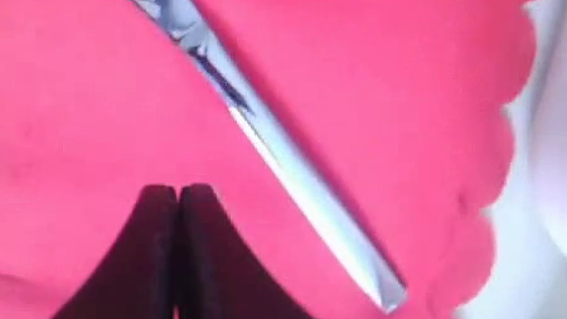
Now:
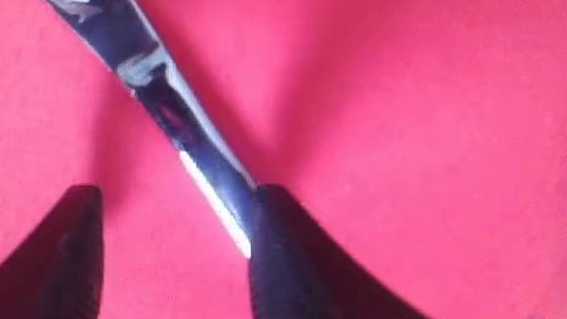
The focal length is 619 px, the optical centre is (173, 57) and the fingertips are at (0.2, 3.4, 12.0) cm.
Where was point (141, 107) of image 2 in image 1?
[200, 72]
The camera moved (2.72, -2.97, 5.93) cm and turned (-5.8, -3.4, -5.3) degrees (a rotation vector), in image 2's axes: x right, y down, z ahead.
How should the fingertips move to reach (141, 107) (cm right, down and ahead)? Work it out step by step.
In image 1: (200, 72)
Lens distortion: small
Corrected for the turn = (200, 72) rotated by (5.8, 3.4, 5.3) degrees = (238, 13)
Disparity in x = 238 - 141 = 97 px
Pixels from centre = 238 - 173 = 65 px
Depth = (focal length * move right - pixels from centre * move ahead) / disparity = (619 * 2.72 - 65 * 5.93) / 97 = (1683.68 - 385.45) / 97 = 1298.23 / 97 = 13.4 cm
Right of the camera = (x - centre x) * depth / focal length = (141 - 173) * 13.4 / 619 = -0.7 cm
Down from the camera = (y - centre y) * depth / focal length = (107 - 57) * 13.4 / 619 = 1.1 cm
From the fingertips = (right, down, depth) - fingertips = (-0.7, 1.1, 13.4) - (0.2, 3.4, 12.0) = (-0.9, -2.3, 1.4) cm
Between the fingers? no
